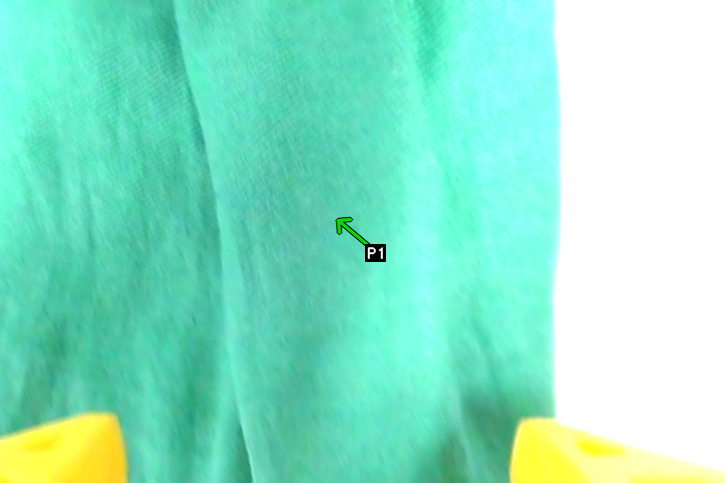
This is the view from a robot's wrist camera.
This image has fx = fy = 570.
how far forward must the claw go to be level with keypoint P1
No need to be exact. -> 4 cm.
